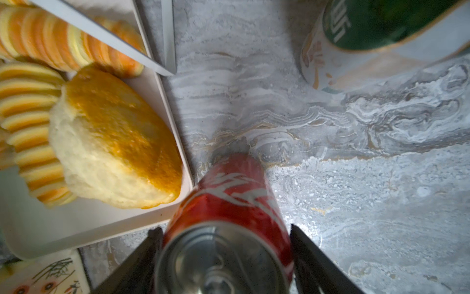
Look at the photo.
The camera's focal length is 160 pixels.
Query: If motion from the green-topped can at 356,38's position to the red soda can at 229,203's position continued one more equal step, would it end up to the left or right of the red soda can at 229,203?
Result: left
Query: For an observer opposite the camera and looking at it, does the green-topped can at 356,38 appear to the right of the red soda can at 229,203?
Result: no
